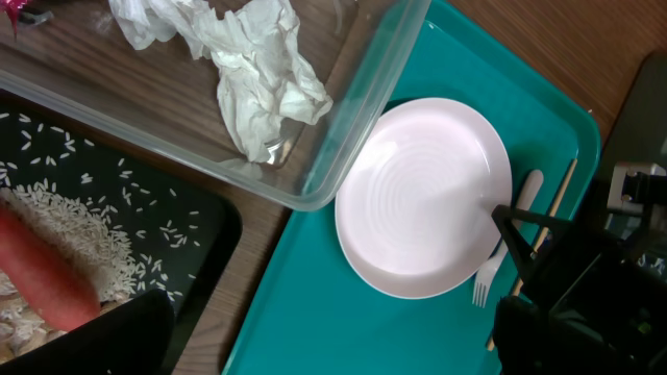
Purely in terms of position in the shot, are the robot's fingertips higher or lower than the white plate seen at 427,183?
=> lower
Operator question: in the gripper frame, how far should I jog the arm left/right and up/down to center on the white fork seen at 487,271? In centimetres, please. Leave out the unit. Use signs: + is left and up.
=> (-16.4, -16.7)
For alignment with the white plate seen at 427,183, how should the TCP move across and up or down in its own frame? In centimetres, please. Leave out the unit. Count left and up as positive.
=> (-9.0, -6.7)
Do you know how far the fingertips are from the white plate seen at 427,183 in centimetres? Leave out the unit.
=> 25.1
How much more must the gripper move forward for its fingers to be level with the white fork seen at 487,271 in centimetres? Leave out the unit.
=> 21.7
